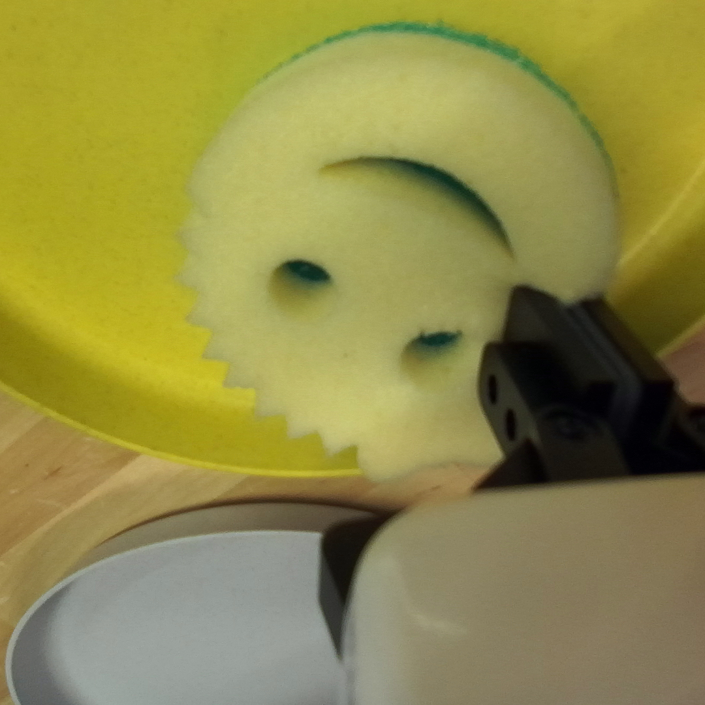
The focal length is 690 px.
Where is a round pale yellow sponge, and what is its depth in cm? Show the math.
Location: (383, 235)
Edges: (282, 415), (504, 56)
Apparent size = √((504 - 282)² + (415 - 56)²) = 422 px
True size ≈ 9.4 cm
Depth = focal length · true size / apparent size = 690 · 9.4 / 422 = 15.4 cm
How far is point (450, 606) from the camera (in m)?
0.067
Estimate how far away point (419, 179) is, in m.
0.143
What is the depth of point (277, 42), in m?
0.165
